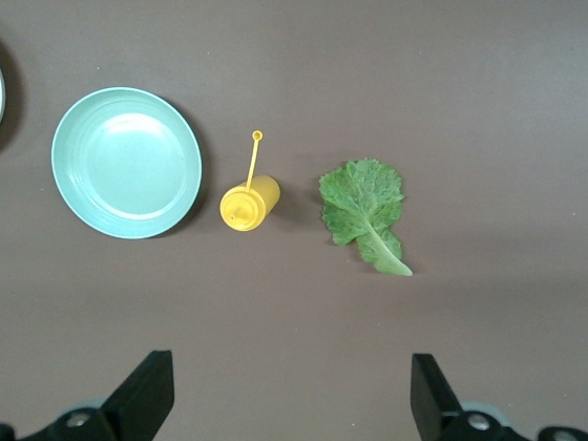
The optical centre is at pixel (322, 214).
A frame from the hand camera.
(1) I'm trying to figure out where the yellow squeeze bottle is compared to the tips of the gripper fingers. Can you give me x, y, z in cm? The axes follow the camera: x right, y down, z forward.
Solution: -6.6, -7.2, 24.7
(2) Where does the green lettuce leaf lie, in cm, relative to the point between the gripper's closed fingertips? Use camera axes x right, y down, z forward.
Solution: 6.1, -9.0, 37.9
